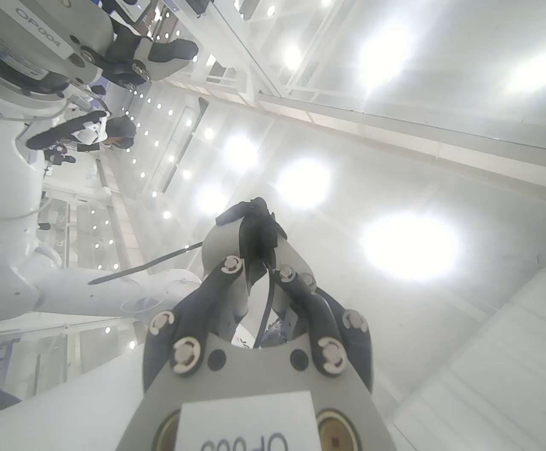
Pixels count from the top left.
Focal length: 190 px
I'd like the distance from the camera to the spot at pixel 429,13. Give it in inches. 131.7
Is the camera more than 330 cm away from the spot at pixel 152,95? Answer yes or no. yes
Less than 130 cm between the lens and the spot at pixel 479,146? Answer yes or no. no
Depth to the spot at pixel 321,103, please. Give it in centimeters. 425.5
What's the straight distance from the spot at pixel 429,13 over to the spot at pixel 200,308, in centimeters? 578.3
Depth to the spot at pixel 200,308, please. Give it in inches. 2.9
